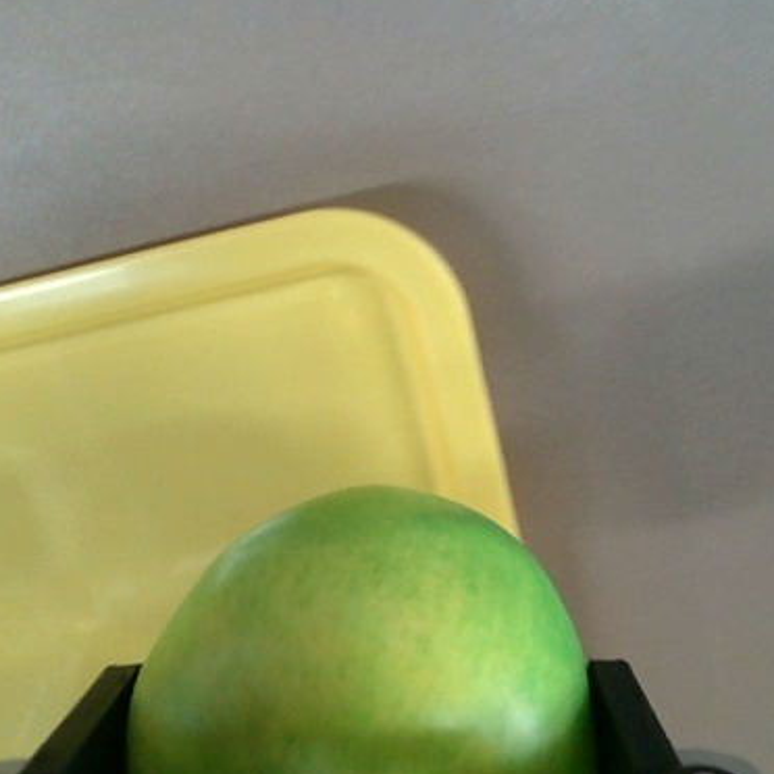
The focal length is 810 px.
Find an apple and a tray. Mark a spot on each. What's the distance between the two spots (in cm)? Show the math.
Apple: pixel (358, 710), depth ≈ 11.5 cm
Tray: pixel (11, 469), depth ≈ 27.4 cm
Offset across the image ≈ 13.2 cm
Depth offset = 27.4 − 11.5 = 15.9 cm
Distance = √(offset across the image² + depth offset²) = √(13.2² + 15.9²) = 20.7 cm
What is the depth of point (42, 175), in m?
0.237
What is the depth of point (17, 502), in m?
0.279
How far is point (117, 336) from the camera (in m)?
0.253
